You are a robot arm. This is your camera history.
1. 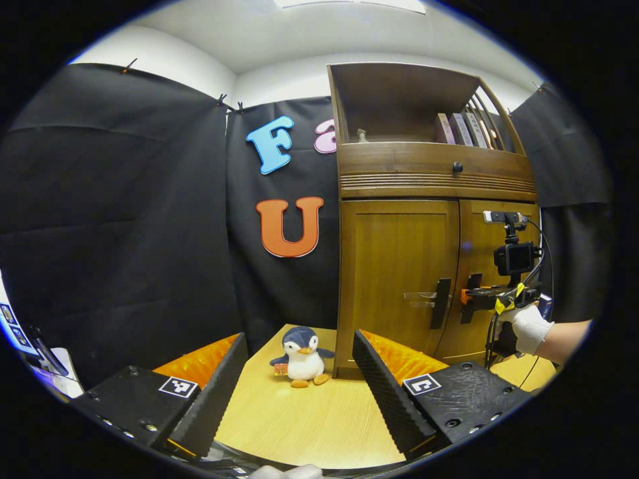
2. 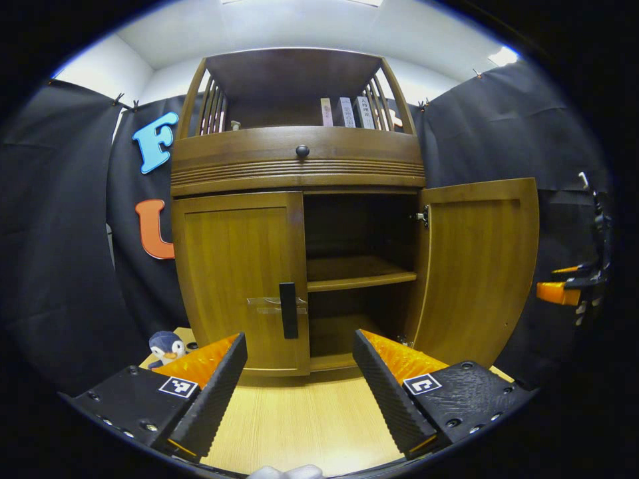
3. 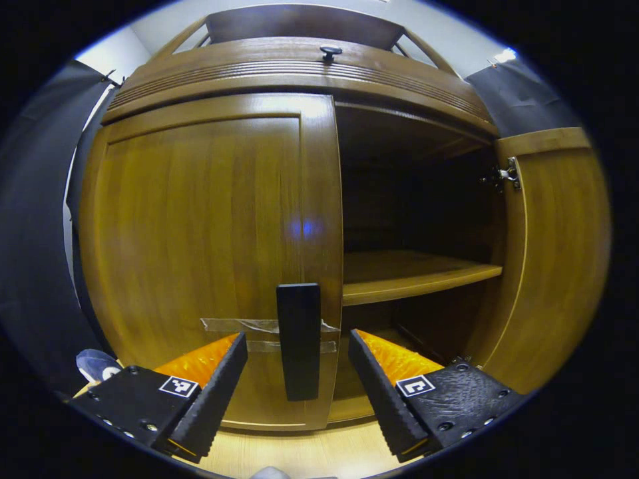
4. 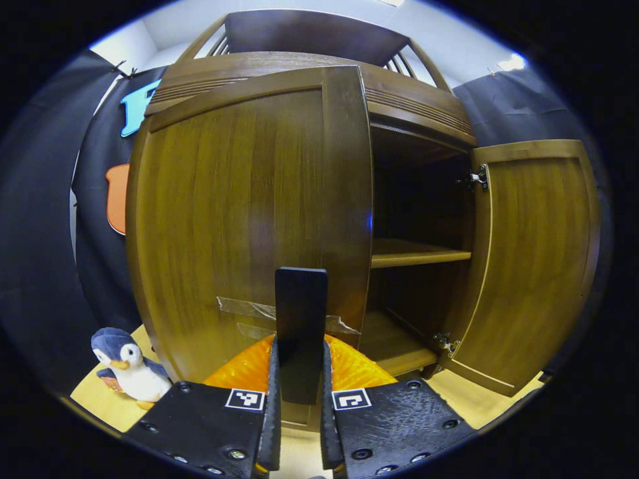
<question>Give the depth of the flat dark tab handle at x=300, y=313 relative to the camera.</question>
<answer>About 110 mm.</answer>
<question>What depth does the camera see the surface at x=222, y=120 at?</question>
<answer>It's 137 mm away.</answer>
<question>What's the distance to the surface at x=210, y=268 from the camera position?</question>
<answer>That's 156 mm.</answer>
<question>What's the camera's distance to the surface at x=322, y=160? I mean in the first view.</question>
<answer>The camera is 912 mm from the surface at x=322, y=160.</answer>
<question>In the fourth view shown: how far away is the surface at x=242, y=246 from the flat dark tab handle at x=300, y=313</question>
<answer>roughly 72 mm</answer>
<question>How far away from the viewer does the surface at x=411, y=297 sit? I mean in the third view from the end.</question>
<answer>Its depth is about 473 mm.</answer>
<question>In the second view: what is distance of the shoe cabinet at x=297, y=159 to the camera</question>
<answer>It's 378 mm away.</answer>
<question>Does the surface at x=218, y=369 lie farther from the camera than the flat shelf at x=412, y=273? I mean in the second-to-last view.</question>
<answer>no</answer>
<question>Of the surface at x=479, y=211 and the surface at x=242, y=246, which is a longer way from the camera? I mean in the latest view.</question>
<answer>Probably the surface at x=479, y=211.</answer>
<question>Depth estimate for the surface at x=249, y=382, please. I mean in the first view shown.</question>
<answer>It's 472 mm away.</answer>
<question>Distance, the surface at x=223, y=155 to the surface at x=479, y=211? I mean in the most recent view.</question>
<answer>I get 381 mm.</answer>
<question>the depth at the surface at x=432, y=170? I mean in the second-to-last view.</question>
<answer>Looks like 389 mm.</answer>
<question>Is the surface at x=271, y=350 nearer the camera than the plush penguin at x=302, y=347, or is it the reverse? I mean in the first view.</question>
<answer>I'd say the plush penguin at x=302, y=347.</answer>
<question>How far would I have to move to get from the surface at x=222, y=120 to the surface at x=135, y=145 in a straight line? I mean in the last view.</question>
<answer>Looks like 136 mm.</answer>
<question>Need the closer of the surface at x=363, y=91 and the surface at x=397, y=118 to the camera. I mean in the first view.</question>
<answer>The surface at x=363, y=91 is nearer the lens.</answer>
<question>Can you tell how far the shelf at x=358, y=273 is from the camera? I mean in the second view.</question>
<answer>Estimated at 495 mm.</answer>
